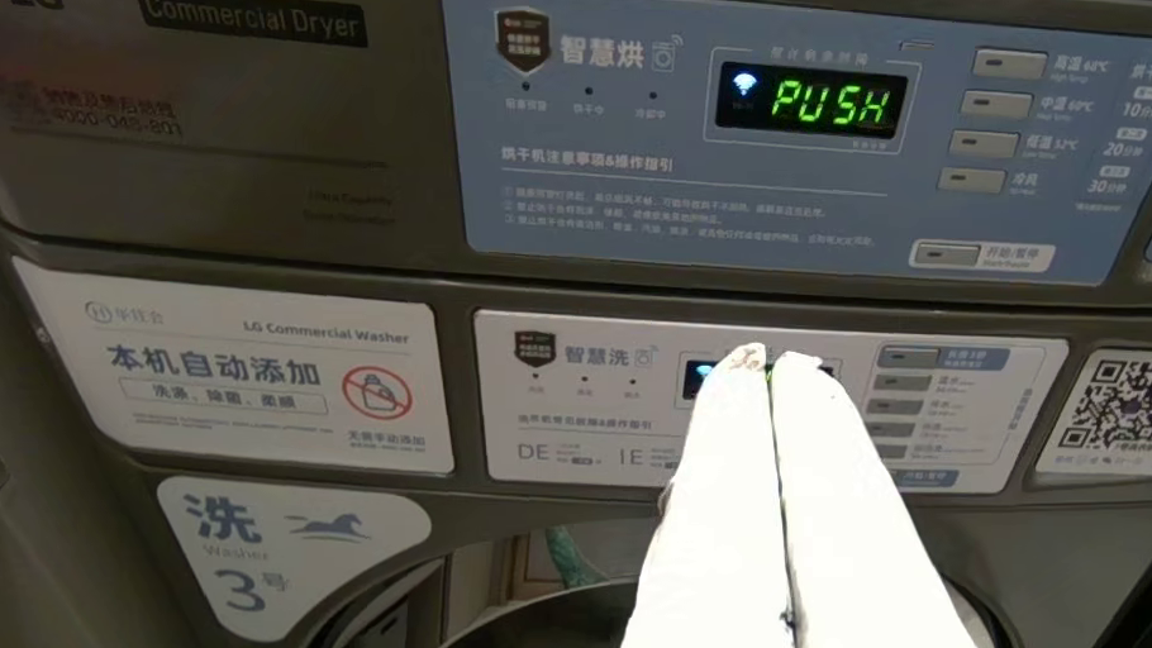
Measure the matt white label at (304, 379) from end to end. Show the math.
Real size ≈ 18.7 cm
Edge pixels: (58, 351), (442, 395)
Apparent size = √((442 − 58)² + (395 − 351)²) = 387 px
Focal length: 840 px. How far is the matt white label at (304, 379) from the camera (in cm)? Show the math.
Distance from the camera = focal length × real size ÷ apparent size = 840 × 18.7 ÷ 387 = 40.6 cm
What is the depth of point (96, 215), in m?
0.347
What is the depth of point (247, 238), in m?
0.350
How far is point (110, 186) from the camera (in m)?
0.337
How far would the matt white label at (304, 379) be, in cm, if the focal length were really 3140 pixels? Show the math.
Distance from the camera = focal length × real size ÷ apparent size = 3140 × 18.7 ÷ 387 = 151.7 cm
